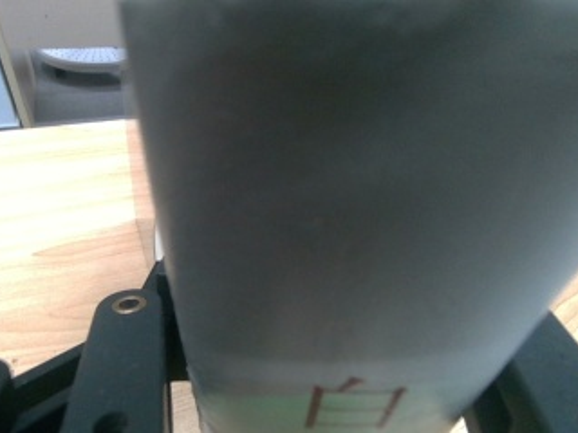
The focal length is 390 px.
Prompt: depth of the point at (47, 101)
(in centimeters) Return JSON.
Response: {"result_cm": 148.0}

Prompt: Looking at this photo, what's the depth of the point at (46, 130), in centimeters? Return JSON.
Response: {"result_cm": 37.1}

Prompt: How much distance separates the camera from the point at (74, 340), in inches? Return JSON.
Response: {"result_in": 8.5}

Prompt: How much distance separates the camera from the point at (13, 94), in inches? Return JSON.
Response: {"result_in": 45.6}

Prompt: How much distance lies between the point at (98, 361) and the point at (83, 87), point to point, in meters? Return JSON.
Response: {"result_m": 1.865}

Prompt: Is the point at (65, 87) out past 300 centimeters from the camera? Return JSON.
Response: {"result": false}

